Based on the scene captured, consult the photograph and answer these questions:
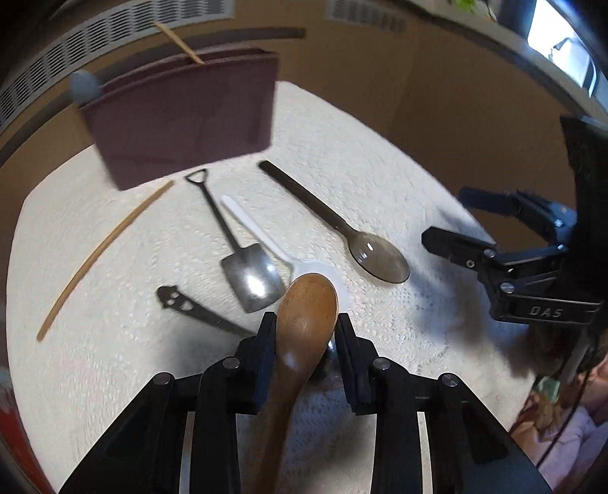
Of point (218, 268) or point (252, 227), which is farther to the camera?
point (252, 227)

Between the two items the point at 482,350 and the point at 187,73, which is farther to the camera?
the point at 482,350

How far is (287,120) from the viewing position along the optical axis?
10.44 inches

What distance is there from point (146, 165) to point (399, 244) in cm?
22.8

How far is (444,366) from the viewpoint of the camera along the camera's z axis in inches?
5.08

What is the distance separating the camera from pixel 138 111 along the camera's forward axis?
11.7 centimetres

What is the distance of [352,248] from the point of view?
163 mm

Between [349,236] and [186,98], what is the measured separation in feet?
0.544

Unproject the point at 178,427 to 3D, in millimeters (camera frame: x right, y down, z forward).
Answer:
(-41, 56, 52)

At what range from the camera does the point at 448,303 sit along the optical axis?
0.155 meters

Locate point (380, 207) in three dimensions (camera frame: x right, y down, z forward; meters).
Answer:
(0.068, -0.044, 0.199)

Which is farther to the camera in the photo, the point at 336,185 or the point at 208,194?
the point at 336,185

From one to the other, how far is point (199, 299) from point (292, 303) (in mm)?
64

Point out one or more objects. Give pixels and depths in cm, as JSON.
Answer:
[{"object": "wooden spoon", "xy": [304, 323], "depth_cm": 11.1}, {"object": "dark metal spoon", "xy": [190, 308], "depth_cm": 13.3}]

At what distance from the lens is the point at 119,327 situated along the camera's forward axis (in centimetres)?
11.7

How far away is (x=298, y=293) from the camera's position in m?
0.123

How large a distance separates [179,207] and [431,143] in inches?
29.26

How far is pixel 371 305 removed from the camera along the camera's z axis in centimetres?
14.9
